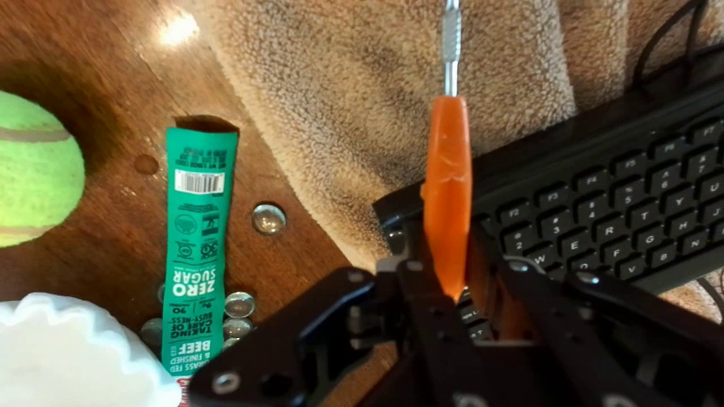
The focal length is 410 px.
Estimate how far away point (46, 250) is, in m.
0.224
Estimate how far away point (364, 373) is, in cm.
30.8
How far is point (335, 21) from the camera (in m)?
0.168
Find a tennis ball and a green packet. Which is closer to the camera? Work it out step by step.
Tennis ball: pixel (34, 169), depth ≈ 15.2 cm
Green packet: pixel (198, 243), depth ≈ 21.2 cm
Compare the depths: 15.2 < 21.2
Closer: tennis ball
